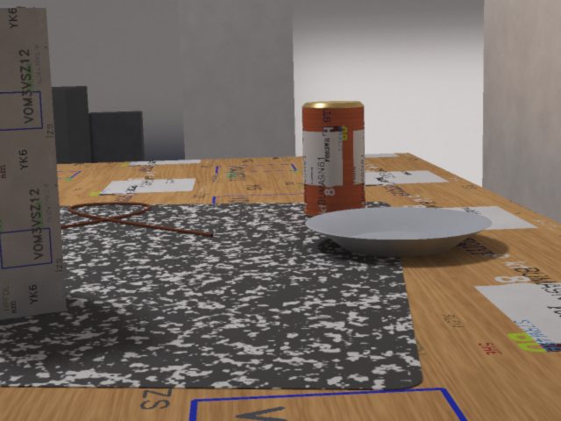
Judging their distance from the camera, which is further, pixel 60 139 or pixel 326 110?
pixel 60 139

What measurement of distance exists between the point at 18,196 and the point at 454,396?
1.022 ft

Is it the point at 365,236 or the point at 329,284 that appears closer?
the point at 329,284

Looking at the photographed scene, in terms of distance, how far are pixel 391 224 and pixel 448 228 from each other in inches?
2.25

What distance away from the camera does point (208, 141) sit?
3130 millimetres

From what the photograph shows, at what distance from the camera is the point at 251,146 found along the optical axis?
123.69 inches

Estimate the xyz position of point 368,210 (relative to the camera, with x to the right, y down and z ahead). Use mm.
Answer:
(86, 0, 864)

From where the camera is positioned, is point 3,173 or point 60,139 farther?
point 60,139

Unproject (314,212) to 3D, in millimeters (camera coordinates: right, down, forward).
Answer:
(36, 2, 933)

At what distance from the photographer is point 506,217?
36.21 inches

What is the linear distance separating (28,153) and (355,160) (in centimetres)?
42.2

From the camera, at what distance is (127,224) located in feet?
3.062

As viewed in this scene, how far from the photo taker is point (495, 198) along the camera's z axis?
105.0cm

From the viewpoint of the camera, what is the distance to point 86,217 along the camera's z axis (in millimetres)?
989

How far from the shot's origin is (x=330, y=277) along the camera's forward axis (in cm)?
67.9

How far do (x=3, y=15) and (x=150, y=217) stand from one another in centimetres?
44.1

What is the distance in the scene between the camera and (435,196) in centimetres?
108.3
